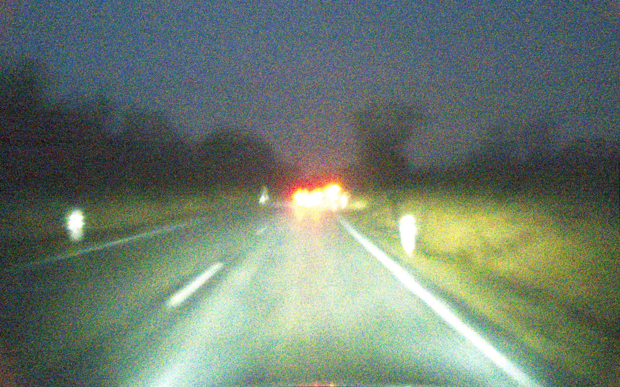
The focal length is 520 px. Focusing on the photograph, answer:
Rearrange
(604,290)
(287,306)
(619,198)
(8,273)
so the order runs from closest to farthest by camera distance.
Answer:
(287,306), (604,290), (8,273), (619,198)

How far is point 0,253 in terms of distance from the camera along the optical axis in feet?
40.3

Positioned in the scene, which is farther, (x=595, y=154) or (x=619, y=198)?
(x=595, y=154)

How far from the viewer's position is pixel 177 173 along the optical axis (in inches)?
1756

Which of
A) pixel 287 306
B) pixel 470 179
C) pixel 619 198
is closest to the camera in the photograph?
pixel 287 306

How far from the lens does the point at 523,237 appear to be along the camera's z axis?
46.6 feet

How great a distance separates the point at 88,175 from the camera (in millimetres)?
26465

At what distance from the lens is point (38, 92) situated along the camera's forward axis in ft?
93.9

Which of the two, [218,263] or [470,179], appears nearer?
[218,263]

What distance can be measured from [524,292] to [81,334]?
264 inches

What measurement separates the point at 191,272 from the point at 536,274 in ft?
22.3

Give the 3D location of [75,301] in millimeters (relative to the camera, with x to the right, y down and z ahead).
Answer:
(-3264, 1447, 7107)

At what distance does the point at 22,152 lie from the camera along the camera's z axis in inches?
825

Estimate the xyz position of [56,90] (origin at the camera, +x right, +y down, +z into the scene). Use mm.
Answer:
(-14441, -5300, 29085)

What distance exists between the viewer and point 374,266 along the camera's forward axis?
1093 cm

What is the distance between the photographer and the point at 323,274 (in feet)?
31.6

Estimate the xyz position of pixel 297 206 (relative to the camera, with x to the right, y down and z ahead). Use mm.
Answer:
(-1485, 1294, 43049)

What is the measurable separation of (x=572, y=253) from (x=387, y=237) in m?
6.91

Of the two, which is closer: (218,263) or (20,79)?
(218,263)

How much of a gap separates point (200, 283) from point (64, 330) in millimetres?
3048

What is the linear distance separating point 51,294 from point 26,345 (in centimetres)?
274

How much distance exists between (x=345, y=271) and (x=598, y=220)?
603cm

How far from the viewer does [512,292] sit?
318 inches
